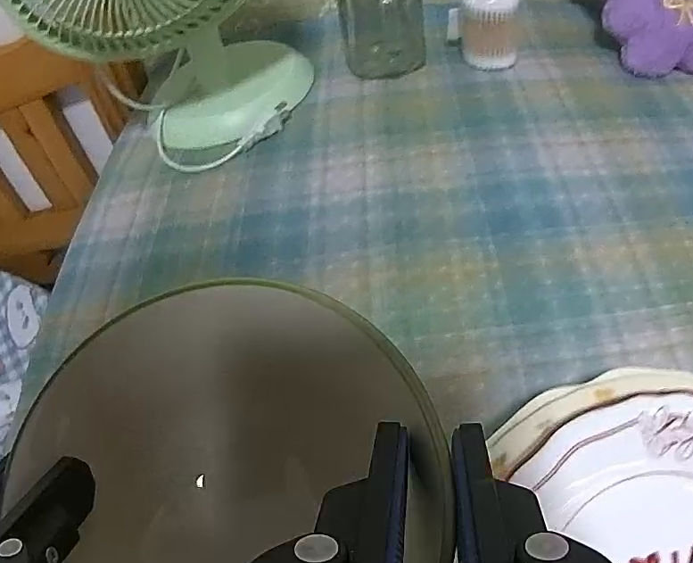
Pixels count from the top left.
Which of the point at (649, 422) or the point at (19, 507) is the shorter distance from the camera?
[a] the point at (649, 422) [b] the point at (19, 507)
[b]
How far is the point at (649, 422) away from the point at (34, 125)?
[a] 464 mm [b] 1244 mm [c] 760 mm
[c]
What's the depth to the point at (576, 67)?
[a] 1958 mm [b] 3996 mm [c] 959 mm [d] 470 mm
[d]
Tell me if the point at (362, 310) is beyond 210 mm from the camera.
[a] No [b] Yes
[b]
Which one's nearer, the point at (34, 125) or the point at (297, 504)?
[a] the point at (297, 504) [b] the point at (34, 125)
[a]
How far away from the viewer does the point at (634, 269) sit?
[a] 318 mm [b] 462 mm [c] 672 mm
[a]
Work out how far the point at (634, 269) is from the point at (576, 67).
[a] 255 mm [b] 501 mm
[a]
